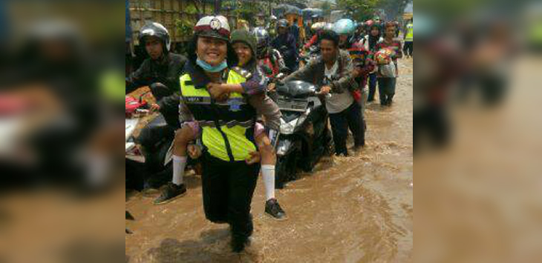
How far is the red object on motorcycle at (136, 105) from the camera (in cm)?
591.4
